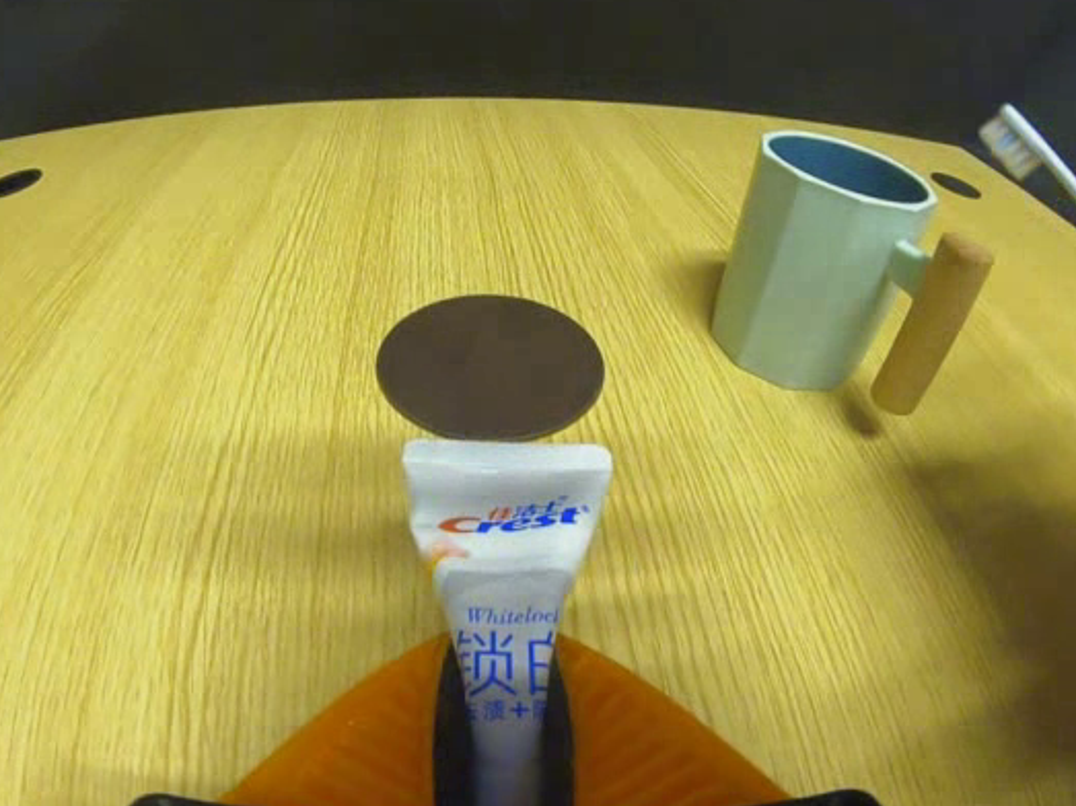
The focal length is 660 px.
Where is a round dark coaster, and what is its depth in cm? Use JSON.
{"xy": [488, 364], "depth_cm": 25.6}
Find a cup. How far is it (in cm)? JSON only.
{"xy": [817, 262], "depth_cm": 22.2}
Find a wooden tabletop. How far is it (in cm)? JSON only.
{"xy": [44, 471], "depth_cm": 19.5}
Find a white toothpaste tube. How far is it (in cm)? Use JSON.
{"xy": [503, 533], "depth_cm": 14.5}
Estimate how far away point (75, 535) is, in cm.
17.6
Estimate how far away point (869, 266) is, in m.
0.216
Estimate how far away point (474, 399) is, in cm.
24.0
